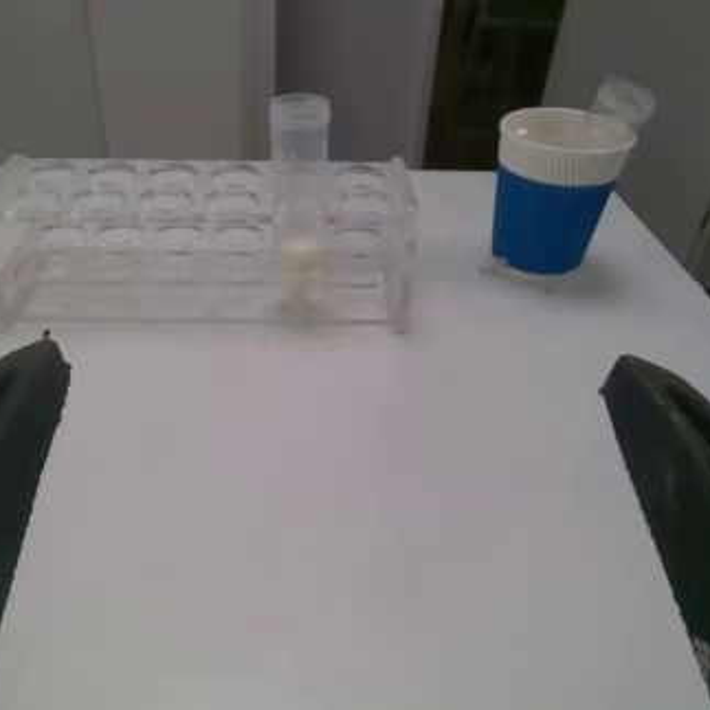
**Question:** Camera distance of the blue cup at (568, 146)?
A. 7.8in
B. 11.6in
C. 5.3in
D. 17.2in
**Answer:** D.

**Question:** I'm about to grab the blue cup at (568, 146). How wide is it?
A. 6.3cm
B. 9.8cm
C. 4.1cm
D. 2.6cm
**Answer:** A.

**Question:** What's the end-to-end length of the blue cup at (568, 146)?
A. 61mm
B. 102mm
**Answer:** B.

